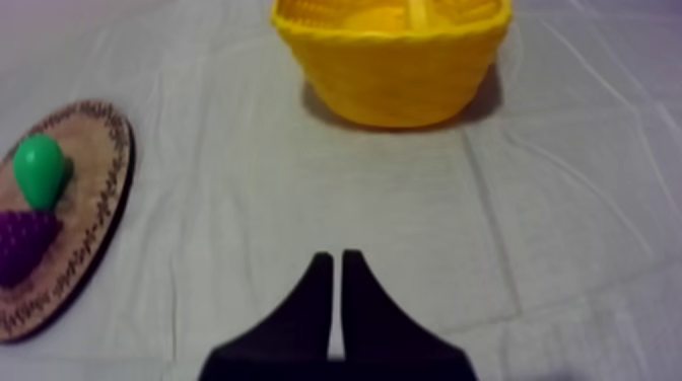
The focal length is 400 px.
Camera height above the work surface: 24.9 cm
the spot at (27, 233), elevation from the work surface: 2.7 cm
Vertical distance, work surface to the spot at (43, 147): 5.0 cm
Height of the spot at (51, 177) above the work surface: 2.6 cm
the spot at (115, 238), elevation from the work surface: 0.0 cm
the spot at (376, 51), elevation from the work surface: 9.4 cm
